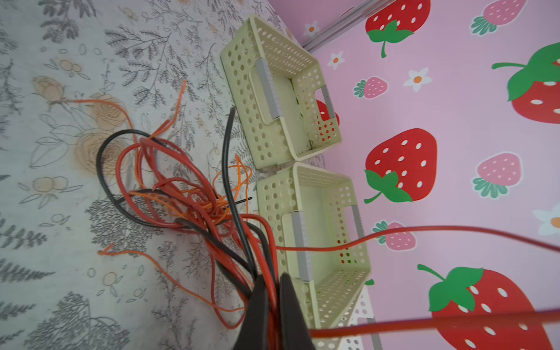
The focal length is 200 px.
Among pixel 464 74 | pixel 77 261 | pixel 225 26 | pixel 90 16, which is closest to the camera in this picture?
pixel 77 261

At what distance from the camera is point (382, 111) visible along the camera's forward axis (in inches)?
23.46

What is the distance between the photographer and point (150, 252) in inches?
7.43

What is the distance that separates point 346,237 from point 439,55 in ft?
1.665

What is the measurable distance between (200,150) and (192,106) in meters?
0.058

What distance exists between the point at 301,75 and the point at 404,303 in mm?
585

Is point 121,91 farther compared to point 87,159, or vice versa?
point 121,91

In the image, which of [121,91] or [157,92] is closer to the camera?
[121,91]

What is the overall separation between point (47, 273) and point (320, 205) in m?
0.465

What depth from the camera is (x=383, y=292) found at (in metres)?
0.522

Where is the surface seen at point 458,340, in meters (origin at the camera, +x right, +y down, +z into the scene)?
(0.368, 0.320, 0.435)

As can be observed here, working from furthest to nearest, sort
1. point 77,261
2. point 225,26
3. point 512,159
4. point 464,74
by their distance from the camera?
point 464,74, point 512,159, point 225,26, point 77,261

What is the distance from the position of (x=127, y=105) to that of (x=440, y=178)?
0.619m

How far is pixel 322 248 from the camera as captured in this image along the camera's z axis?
1.560ft

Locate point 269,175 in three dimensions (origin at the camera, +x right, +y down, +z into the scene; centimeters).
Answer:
(-2.0, 0.1, 37.1)

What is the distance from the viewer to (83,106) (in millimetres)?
170

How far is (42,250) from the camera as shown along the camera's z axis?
0.135 m

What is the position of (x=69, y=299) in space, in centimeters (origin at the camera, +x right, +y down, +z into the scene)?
(-14.9, 8.3, 14.1)

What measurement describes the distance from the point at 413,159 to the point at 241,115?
18.14 inches

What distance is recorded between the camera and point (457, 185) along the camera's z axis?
1.566 feet

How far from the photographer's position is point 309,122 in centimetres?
55.1

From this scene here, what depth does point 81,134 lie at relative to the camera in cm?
16.5
